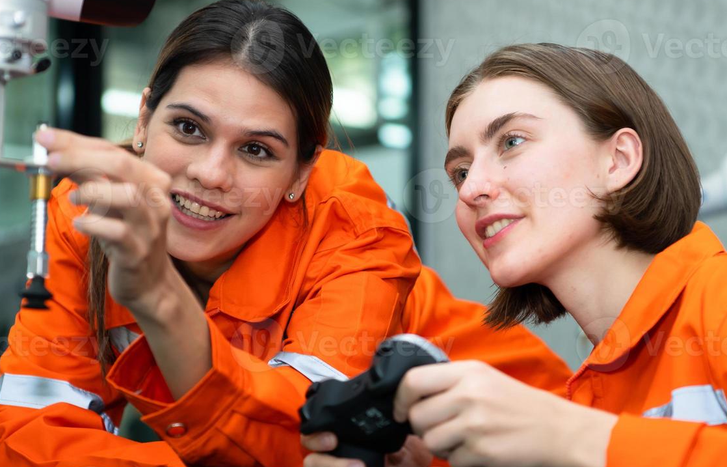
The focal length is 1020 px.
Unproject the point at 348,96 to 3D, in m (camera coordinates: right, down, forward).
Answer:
(-0.06, -0.51, 3.81)

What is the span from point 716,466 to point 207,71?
2.67 feet

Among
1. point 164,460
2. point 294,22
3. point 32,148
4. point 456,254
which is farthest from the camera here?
point 456,254

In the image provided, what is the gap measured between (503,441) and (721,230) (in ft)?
6.78

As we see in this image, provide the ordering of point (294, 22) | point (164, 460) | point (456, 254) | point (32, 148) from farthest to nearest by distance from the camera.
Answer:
point (456, 254)
point (294, 22)
point (164, 460)
point (32, 148)

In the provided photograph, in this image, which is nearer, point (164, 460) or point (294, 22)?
point (164, 460)

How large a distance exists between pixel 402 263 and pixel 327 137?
0.74 feet

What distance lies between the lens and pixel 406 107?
3.65 meters

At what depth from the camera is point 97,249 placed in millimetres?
1313

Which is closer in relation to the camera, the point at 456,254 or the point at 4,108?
the point at 4,108

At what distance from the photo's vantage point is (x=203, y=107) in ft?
4.23

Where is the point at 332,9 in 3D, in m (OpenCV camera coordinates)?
(-0.12, -0.87, 3.95)

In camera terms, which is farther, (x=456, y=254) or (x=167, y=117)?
(x=456, y=254)

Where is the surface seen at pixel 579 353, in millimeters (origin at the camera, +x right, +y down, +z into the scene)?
(624, 346, 2993)

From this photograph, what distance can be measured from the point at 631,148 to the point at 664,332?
286mm

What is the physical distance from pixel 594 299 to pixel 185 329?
1.66 ft

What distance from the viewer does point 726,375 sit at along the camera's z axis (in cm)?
93

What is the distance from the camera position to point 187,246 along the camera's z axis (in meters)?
1.31

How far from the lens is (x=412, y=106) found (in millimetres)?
3607

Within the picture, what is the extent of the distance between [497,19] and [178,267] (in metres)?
2.22

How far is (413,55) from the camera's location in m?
3.63

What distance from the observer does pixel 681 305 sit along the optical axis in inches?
40.7

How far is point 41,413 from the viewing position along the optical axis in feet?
3.92
